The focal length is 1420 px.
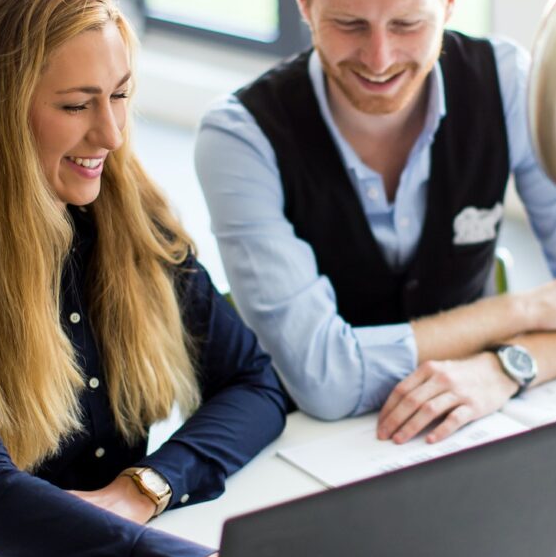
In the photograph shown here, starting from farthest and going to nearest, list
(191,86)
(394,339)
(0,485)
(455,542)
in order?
1. (191,86)
2. (394,339)
3. (0,485)
4. (455,542)

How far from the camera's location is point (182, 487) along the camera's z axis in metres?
1.68

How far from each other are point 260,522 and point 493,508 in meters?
0.26

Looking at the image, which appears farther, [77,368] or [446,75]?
[446,75]

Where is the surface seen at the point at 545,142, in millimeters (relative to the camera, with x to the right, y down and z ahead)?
(190, -97, 1002)

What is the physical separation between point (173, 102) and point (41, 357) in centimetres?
335

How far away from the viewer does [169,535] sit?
4.79ft

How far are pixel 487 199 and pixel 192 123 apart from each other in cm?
276

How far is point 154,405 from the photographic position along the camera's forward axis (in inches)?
73.0

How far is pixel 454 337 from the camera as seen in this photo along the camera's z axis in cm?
205

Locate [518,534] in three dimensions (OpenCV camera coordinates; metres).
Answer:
(0.23, 0.25, 1.35)

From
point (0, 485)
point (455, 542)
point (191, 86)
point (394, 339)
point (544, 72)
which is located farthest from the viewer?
point (191, 86)

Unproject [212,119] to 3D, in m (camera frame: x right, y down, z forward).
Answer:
(-0.10, -0.24, 2.15)

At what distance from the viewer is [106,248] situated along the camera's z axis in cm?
182

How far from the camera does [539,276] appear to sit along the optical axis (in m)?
3.72

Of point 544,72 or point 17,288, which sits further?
point 17,288

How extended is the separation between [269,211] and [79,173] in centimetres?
41

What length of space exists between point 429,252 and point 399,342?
303mm

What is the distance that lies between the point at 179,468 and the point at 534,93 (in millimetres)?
831

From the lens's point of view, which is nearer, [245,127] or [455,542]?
[455,542]

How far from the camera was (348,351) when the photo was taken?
6.41 feet

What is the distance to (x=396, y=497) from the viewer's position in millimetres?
1233

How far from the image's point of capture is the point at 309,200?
85.3 inches
